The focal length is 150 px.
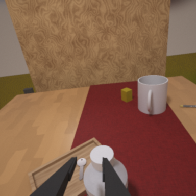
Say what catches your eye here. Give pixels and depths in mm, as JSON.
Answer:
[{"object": "key", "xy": [81, 165], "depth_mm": 331}, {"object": "block", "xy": [126, 94], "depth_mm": 559}, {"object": "pencil", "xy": [195, 106], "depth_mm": 482}, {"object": "mug", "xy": [155, 92], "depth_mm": 445}, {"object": "bottle", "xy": [96, 171], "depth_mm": 189}]

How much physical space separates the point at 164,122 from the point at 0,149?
0.47m

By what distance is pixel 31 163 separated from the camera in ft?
1.20

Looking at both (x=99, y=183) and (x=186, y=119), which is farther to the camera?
(x=186, y=119)

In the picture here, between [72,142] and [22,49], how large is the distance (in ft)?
2.48

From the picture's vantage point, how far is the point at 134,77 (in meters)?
0.99

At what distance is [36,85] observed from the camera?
101.8 centimetres

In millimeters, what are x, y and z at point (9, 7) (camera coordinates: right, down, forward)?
(-479, -491, 817)

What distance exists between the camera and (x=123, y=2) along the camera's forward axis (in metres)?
0.80

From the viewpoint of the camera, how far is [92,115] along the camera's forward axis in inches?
20.36

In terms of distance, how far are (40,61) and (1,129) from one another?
21.32 inches

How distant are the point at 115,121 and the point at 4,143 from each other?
1.109 ft

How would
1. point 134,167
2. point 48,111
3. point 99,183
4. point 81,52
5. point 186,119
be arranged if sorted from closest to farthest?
point 99,183, point 134,167, point 186,119, point 48,111, point 81,52

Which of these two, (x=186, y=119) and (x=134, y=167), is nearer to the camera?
(x=134, y=167)

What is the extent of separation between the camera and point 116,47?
904 millimetres

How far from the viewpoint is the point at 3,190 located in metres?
0.31

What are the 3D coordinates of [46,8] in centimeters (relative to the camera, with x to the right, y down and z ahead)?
(-28.1, -48.4, 81.8)

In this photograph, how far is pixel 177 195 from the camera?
25.7cm
